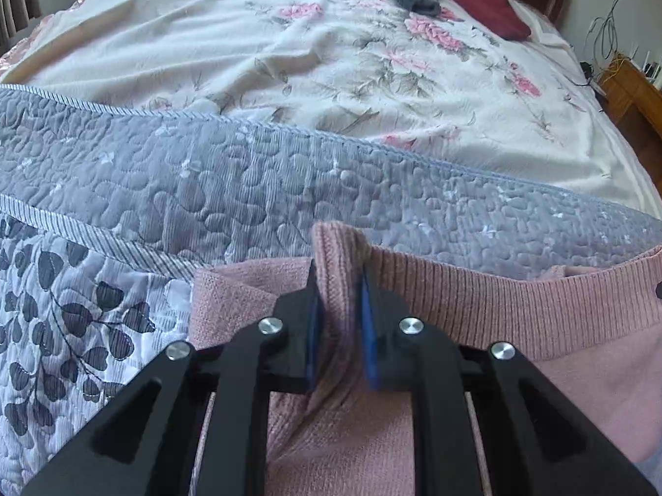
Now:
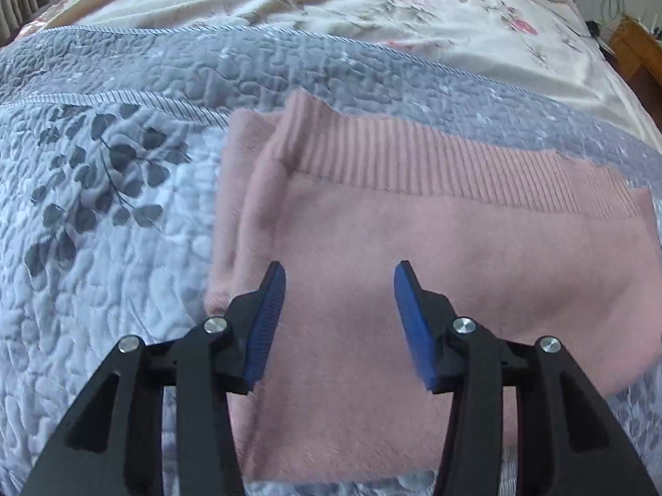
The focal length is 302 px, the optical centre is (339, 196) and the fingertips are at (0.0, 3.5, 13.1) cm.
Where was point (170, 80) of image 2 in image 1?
[120, 209]
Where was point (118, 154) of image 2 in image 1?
[73, 315]
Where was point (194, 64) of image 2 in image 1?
[148, 186]
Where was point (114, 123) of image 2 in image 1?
[62, 271]
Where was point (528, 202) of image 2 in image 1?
[532, 351]
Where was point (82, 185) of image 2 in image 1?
[41, 350]
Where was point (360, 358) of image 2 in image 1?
out of view
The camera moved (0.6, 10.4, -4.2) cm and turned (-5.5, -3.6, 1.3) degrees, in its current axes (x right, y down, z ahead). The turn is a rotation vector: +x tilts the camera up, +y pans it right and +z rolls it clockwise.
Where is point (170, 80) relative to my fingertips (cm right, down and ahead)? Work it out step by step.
Same point in image 1: (120, 209)
Lens distortion: too large to triangulate
Depth ≈ 23.5 cm
Right of the camera ≈ -15.9 cm
Down from the camera ≈ -11.0 cm
From the fingertips = (right, down, depth) − fingertips = (-15.9, -11.0, 23.5) − (0.0, 3.5, 13.1) = (-15.9, -14.5, 10.4) cm
If I closed now, would that point be between the fingertips? no
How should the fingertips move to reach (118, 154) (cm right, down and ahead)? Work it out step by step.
Same point in image 1: (73, 315)
Lens distortion: too large to triangulate
Depth ≈ 19.1 cm
Right of the camera ≈ -17.6 cm
Down from the camera ≈ -3.3 cm
From the fingertips = (right, down, depth) − fingertips = (-17.6, -3.3, 19.1) − (0.0, 3.5, 13.1) = (-17.6, -6.8, 6.0) cm
If I closed now, would that point be between the fingertips? no
